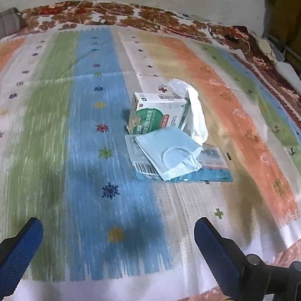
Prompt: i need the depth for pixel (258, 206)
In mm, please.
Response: I'd say 270 millimetres.

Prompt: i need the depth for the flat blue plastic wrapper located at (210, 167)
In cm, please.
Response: Maybe 29.5 centimetres.

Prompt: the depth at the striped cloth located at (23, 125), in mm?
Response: Roughly 269 millimetres from the viewpoint.

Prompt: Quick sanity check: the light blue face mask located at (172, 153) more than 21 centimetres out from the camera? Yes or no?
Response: yes

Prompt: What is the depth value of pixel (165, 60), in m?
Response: I'd say 0.530 metres.

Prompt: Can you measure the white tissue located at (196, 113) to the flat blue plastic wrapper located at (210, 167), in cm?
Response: About 8.9 centimetres apart.

